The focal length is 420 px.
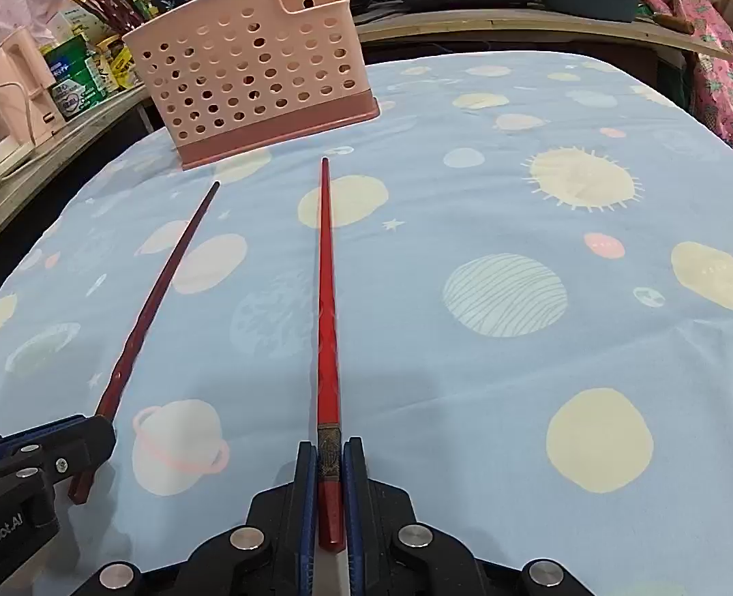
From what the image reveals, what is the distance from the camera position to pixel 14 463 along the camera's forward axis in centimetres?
8.0

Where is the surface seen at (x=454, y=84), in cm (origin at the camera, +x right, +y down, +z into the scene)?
(8.8, -21.0, 37.1)

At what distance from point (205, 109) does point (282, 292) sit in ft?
0.748

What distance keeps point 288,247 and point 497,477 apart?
152 mm

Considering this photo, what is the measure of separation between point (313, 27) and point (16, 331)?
32.4 centimetres

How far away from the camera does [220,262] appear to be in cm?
22.0

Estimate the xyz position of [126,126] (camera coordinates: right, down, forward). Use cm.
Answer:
(-40.0, -31.0, 60.1)

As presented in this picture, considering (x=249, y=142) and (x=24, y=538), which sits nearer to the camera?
(x=24, y=538)

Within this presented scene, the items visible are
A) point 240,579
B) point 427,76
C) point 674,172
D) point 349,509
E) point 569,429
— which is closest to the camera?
point 240,579

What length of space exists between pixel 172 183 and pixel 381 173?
19.7cm

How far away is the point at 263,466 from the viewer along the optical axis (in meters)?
0.128

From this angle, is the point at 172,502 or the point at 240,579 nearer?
the point at 240,579

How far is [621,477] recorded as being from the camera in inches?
3.90

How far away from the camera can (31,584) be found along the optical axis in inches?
3.90

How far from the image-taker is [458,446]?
120mm

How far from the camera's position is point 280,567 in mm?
66

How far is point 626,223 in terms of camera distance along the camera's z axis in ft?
0.580

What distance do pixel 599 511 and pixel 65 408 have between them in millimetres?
230

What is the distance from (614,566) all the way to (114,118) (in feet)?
2.307

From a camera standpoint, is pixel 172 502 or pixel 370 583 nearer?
pixel 370 583

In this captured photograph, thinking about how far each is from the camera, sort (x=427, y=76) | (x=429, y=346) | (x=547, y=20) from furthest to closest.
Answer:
(x=547, y=20) → (x=427, y=76) → (x=429, y=346)

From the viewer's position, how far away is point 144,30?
261 mm

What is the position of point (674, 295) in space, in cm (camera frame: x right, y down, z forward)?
(12.7, -0.6, 14.1)
